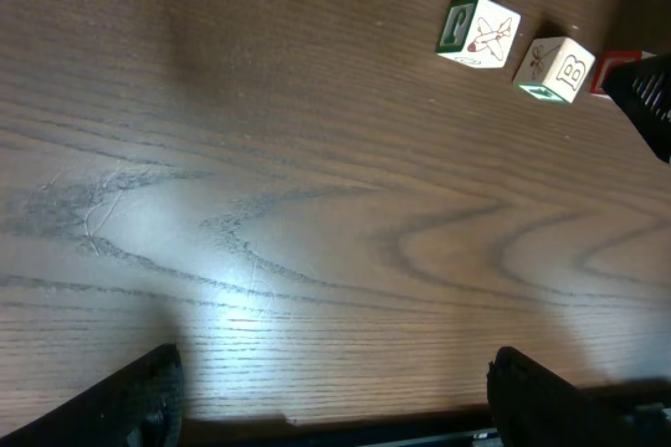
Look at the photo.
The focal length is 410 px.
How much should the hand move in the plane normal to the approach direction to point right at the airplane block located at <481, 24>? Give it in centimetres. Move the gripper 8.0 cm to the right and 7.4 cm up.
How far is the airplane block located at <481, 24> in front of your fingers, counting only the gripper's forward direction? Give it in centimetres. Estimated 17.7 cm.
